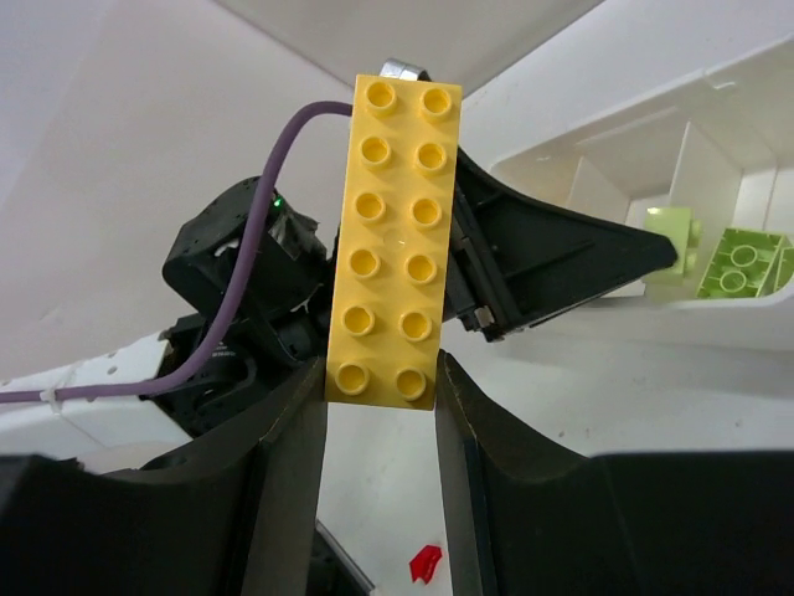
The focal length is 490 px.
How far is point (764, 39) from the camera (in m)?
0.353
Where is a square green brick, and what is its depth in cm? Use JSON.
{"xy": [742, 267], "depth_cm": 27.6}
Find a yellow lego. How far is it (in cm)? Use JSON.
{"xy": [387, 311], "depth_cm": 13.1}
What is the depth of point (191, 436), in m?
0.309
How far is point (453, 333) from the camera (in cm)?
57.2
